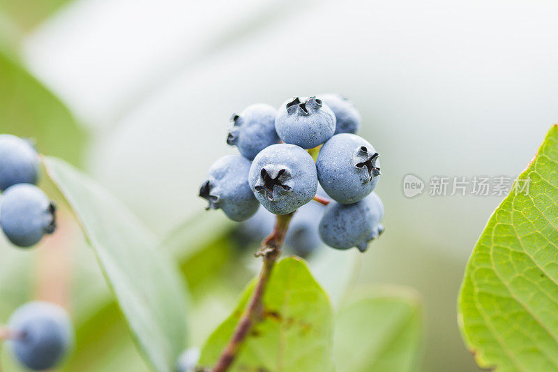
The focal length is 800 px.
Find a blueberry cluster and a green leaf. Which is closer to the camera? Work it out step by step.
Blueberry cluster: pixel (298, 172), depth ≈ 16.5 cm
Green leaf: pixel (282, 326), depth ≈ 19.9 cm
Comparison: 16.5 < 19.9
Closer to the camera: blueberry cluster
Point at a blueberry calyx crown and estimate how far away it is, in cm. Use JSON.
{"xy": [273, 182], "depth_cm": 16.3}
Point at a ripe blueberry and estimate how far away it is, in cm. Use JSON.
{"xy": [283, 178], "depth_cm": 16.1}
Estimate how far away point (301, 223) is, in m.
0.263
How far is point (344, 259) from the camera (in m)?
0.250
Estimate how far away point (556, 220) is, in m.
0.182
